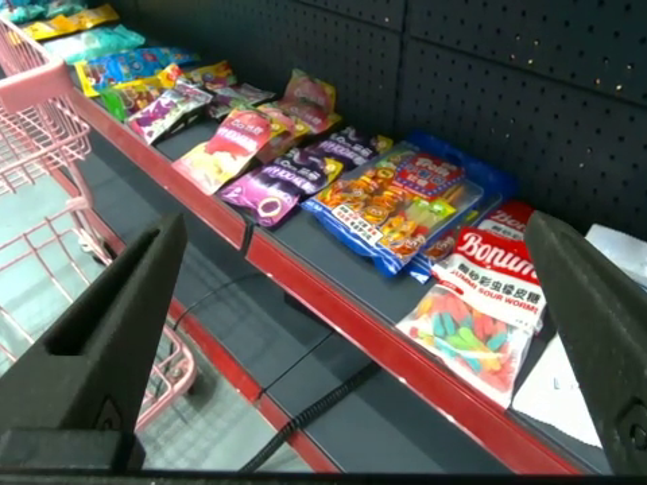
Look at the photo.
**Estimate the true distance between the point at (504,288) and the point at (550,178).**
204 mm

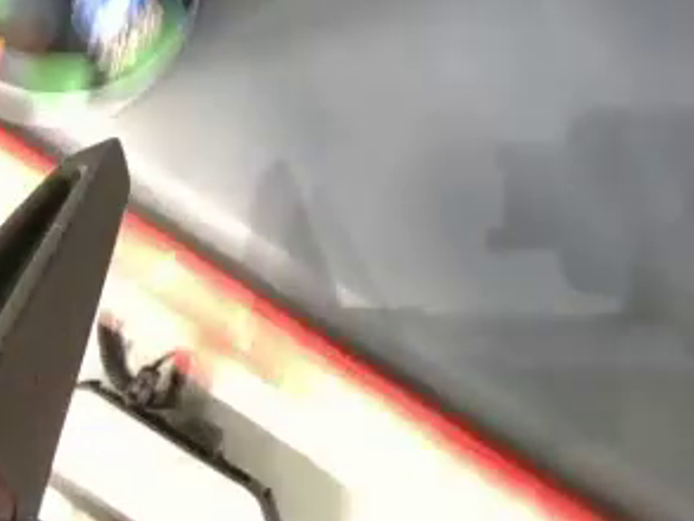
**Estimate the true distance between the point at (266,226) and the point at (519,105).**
71 mm

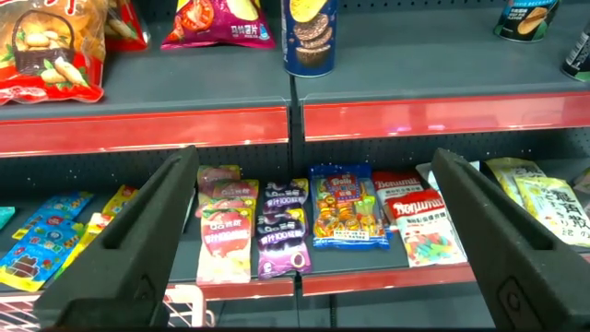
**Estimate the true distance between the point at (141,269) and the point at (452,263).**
673 mm

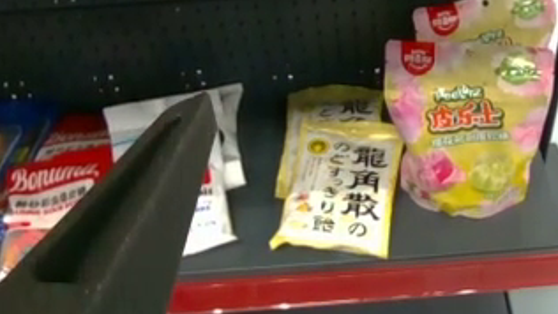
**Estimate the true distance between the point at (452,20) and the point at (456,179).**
174 mm

